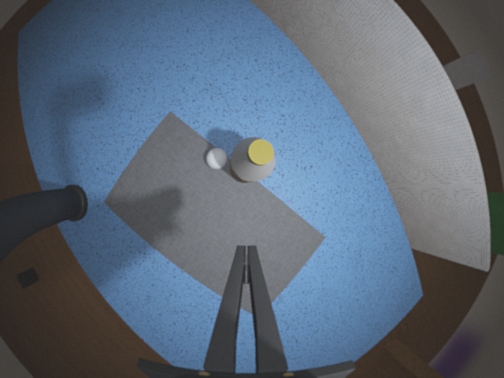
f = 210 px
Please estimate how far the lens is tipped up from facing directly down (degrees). 8
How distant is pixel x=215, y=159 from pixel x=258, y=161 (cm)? 17.0
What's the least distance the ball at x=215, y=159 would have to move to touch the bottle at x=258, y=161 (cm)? 0.6
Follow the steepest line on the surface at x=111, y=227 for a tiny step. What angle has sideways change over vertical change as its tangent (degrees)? 90
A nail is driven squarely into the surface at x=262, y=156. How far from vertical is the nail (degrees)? 0
